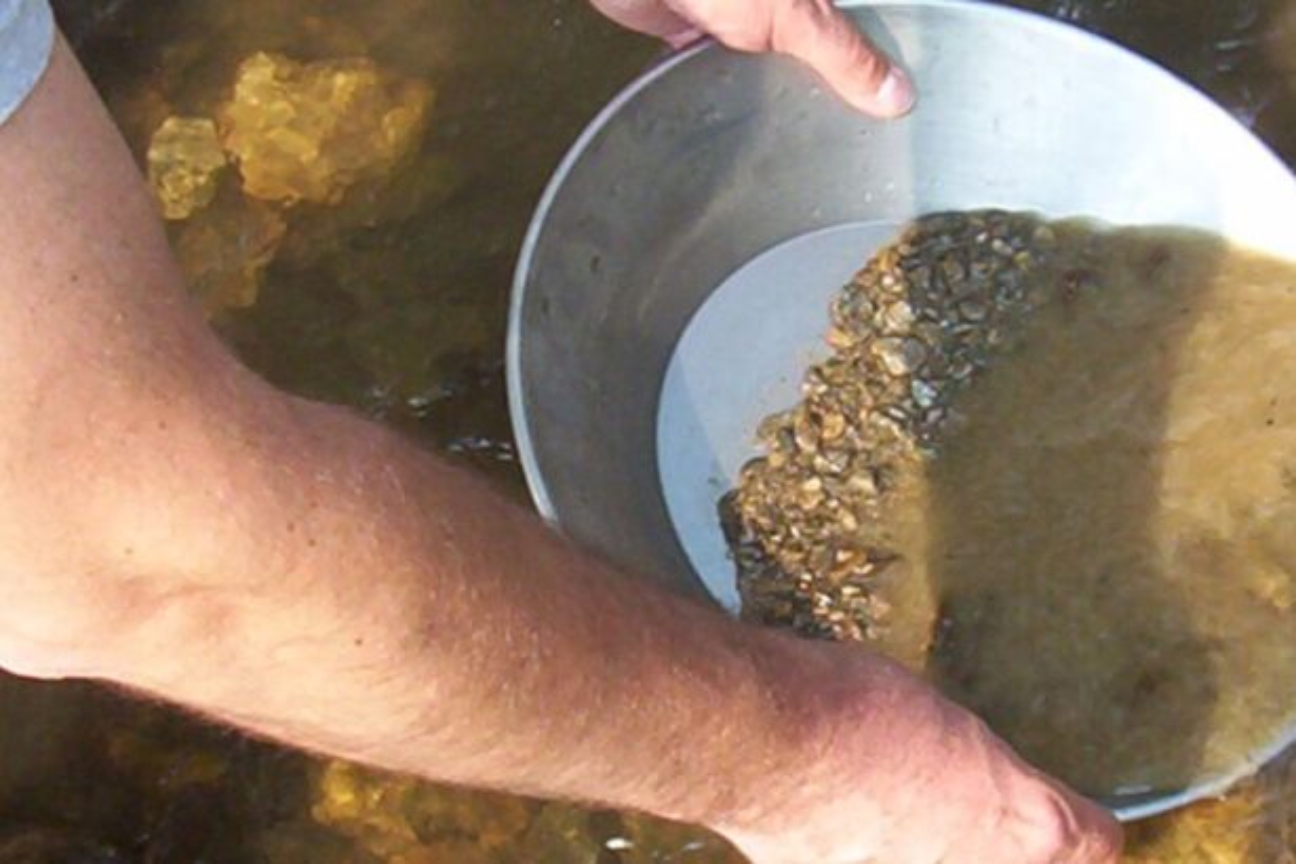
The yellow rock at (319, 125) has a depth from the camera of 1.33 m.
